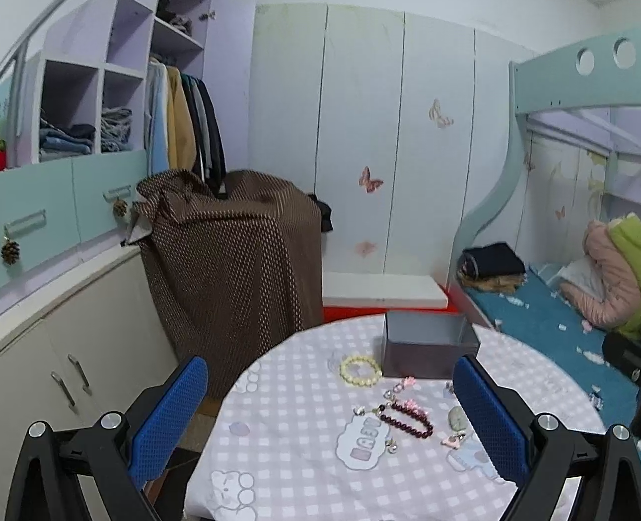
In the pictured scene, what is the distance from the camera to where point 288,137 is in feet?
4.649

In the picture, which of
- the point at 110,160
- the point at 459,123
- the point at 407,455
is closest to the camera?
the point at 407,455

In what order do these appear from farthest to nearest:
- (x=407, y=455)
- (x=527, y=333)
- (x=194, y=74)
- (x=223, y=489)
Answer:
(x=194, y=74)
(x=527, y=333)
(x=407, y=455)
(x=223, y=489)

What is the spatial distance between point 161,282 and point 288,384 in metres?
0.673

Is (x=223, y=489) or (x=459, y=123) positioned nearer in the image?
(x=223, y=489)

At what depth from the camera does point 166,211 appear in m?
0.839

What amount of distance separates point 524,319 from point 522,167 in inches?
33.80

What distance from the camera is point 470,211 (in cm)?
148.4

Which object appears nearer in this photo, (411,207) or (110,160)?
(110,160)

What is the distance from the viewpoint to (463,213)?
58.72 inches

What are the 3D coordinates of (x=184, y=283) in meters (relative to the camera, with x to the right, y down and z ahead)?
(-0.422, 0.069, 0.879)

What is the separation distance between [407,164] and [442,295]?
2.190 ft

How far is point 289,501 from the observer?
234 millimetres

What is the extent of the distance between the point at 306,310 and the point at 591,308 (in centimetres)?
129.8

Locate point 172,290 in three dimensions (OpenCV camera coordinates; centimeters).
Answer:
(-48.0, 9.4, 90.4)

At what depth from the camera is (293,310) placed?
84.7cm

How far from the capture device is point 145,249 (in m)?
0.829

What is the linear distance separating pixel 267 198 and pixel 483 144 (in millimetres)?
1150

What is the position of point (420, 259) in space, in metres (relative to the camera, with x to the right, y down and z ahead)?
(0.542, -0.008, 1.593)

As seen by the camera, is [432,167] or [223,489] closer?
[223,489]

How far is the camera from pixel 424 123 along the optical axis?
1.354 metres

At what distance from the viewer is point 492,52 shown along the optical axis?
1166 millimetres

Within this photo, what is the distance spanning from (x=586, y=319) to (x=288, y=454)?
4.852ft
